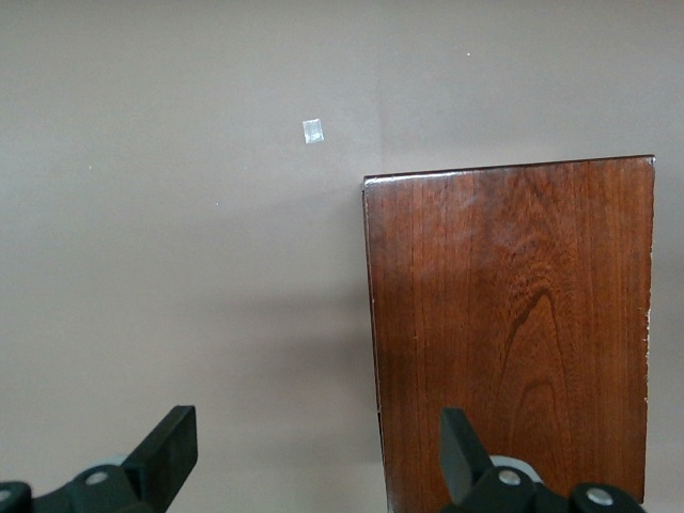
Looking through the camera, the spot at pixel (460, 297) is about 14.9 inches away.
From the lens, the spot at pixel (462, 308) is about 15.0 inches away.
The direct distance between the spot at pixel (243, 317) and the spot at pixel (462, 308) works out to 13.4 inches.
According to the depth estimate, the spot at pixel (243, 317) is 23.7 inches from the camera.
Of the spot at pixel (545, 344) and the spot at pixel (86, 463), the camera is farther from the spot at pixel (86, 463).
